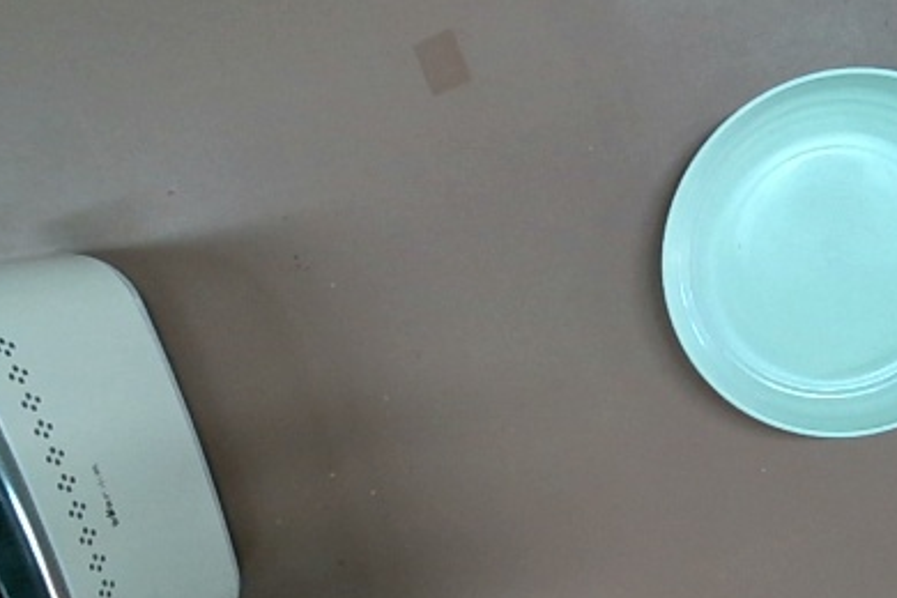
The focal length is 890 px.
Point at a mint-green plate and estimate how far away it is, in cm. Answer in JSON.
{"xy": [849, 235], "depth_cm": 49.6}
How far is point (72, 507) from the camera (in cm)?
40.0
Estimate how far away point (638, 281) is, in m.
0.52
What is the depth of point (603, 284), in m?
0.52
